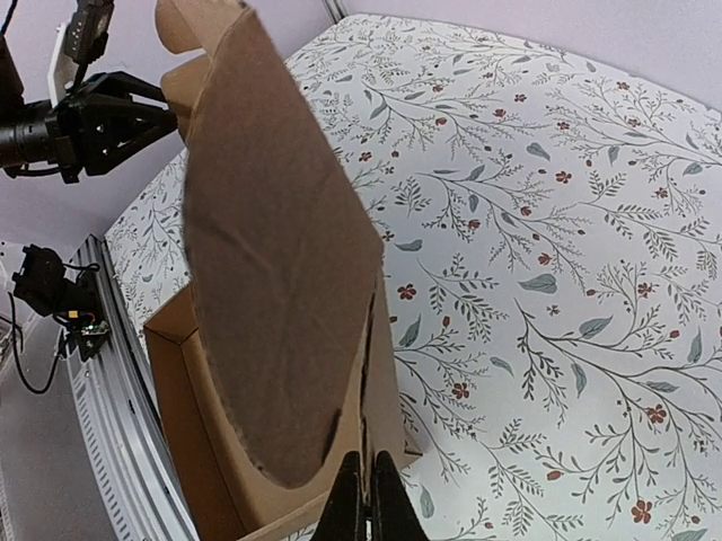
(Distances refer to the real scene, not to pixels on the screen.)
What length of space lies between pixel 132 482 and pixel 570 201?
57.0 centimetres

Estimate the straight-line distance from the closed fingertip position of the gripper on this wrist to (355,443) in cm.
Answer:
21.2

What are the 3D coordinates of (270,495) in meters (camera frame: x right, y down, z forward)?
(-0.081, 0.199, 0.292)

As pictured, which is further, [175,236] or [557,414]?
[175,236]

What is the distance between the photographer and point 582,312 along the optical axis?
283 millimetres

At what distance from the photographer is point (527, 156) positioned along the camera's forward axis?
1.241ft

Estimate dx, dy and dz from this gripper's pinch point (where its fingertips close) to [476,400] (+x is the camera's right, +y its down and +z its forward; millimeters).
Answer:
(88, 51, 189)

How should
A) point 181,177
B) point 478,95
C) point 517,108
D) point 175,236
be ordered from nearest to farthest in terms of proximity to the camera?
1. point 517,108
2. point 478,95
3. point 175,236
4. point 181,177

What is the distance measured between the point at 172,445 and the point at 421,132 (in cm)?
44.1

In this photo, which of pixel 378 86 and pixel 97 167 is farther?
pixel 378 86

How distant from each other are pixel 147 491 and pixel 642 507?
47.6 centimetres

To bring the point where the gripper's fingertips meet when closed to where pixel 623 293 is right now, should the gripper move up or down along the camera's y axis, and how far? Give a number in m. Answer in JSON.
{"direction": "up", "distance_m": 0.031}

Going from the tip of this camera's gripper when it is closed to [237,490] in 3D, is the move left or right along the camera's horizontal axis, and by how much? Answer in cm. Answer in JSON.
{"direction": "left", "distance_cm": 11.8}

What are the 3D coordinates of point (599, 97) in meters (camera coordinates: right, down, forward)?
(0.293, -0.212, 0.382)

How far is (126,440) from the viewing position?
381 mm

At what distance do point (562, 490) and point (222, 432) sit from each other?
0.307m

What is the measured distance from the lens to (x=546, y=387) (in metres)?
0.267

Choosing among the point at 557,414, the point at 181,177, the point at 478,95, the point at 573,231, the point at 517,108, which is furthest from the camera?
the point at 181,177

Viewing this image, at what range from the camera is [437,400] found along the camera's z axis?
0.964 feet

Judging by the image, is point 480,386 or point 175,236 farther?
point 175,236

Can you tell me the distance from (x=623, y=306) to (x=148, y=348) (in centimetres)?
46.3

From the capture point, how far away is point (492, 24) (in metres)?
0.510

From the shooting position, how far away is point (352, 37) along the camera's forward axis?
2.162 ft

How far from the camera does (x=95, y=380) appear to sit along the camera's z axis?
450 mm

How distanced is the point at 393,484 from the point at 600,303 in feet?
0.916

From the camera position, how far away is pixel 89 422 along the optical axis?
0.417 meters

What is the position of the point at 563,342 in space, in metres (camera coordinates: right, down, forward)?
(0.162, 0.059, 0.278)
